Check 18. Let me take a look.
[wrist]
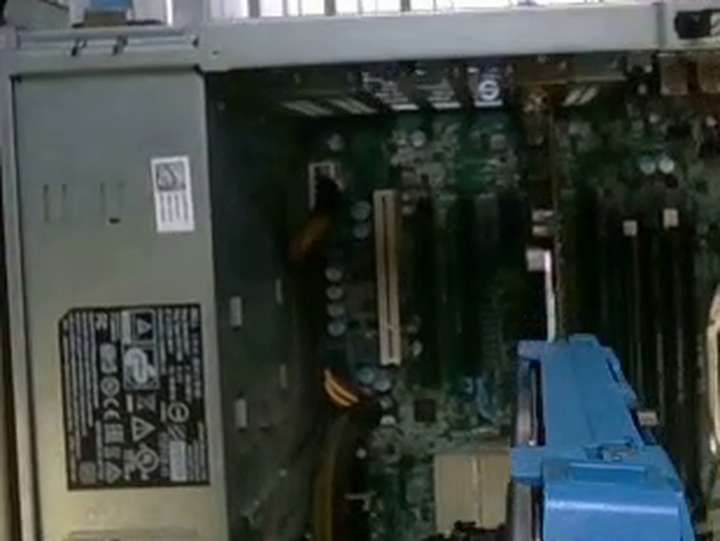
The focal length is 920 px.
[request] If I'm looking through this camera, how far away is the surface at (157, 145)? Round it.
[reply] 33 cm
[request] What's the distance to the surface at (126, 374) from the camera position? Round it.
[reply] 34 cm
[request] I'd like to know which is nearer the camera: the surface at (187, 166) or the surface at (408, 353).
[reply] the surface at (187, 166)
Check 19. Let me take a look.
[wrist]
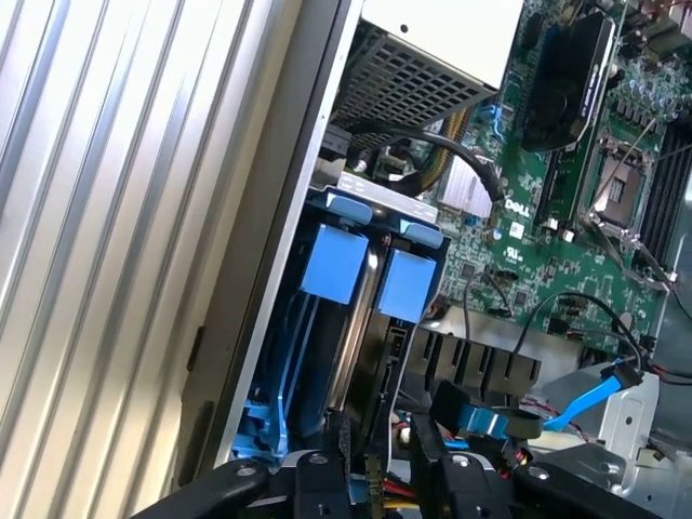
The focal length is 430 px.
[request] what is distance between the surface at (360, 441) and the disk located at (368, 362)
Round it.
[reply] 3 cm
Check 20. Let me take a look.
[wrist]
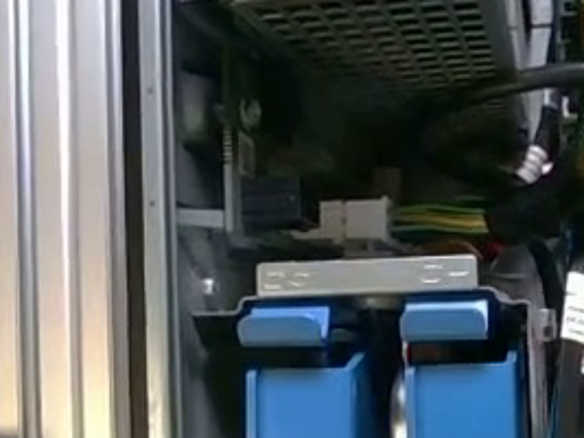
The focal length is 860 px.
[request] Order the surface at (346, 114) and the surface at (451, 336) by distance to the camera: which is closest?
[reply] the surface at (451, 336)
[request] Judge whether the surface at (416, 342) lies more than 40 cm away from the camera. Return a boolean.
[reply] false
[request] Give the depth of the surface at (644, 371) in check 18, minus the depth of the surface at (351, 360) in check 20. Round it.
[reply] 28 cm
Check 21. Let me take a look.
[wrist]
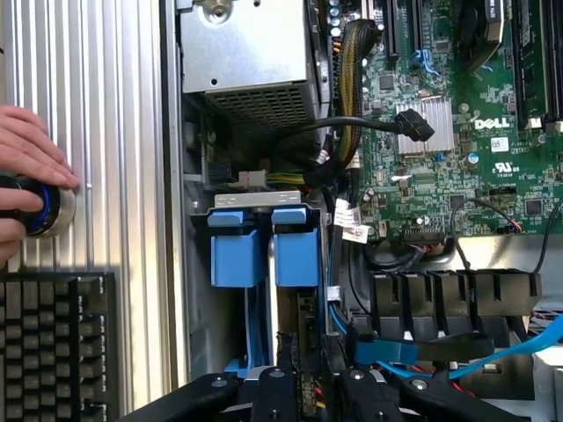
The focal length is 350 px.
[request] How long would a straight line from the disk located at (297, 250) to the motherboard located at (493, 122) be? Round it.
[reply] 22 cm
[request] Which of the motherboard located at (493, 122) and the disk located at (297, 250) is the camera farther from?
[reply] the motherboard
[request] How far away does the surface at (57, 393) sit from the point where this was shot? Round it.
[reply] 32 cm
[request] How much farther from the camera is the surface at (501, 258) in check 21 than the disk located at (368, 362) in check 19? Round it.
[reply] 12 cm
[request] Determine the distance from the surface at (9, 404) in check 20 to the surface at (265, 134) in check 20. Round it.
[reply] 22 cm
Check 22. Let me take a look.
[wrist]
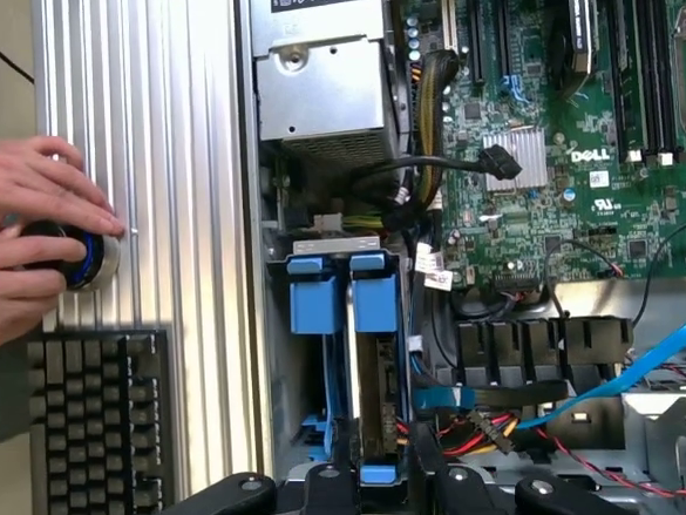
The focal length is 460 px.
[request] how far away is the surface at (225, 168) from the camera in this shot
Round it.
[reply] 42 cm
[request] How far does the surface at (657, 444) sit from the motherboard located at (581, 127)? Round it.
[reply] 22 cm
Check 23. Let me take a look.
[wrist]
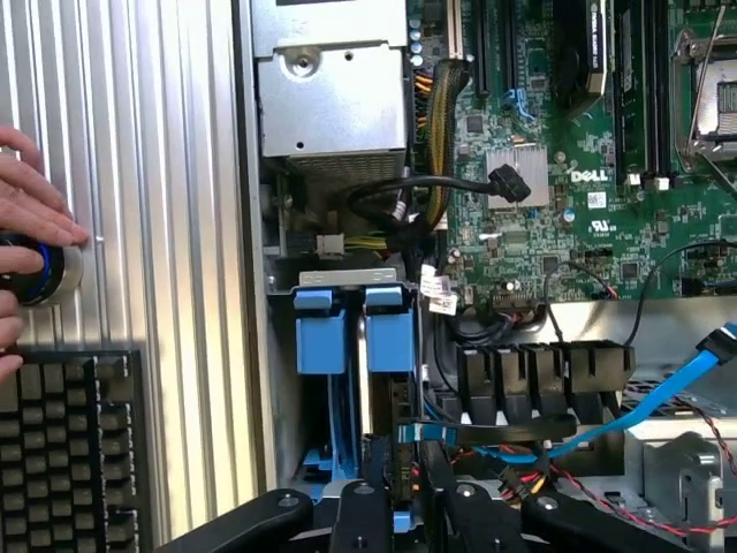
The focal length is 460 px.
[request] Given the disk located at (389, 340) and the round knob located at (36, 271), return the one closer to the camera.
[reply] the disk
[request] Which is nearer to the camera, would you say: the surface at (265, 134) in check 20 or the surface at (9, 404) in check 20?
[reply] the surface at (265, 134) in check 20
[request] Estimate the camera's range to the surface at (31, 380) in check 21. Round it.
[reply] 33 cm
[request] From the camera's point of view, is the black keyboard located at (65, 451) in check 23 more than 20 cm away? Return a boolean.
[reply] true
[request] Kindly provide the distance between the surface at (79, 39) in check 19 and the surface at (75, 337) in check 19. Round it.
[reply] 19 cm
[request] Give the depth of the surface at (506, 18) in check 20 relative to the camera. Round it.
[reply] 18 cm
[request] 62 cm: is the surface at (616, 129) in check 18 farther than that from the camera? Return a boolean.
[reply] false
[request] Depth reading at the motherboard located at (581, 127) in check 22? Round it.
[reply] 34 cm
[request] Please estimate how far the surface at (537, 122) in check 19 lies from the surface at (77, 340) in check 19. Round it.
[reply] 36 cm
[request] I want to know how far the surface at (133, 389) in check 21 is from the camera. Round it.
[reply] 36 cm
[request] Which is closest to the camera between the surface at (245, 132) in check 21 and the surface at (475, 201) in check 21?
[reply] the surface at (245, 132) in check 21
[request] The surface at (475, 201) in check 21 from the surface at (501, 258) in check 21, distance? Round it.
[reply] 6 cm
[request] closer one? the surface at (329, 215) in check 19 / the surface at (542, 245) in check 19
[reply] the surface at (329, 215) in check 19
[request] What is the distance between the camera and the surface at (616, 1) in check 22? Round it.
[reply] 33 cm
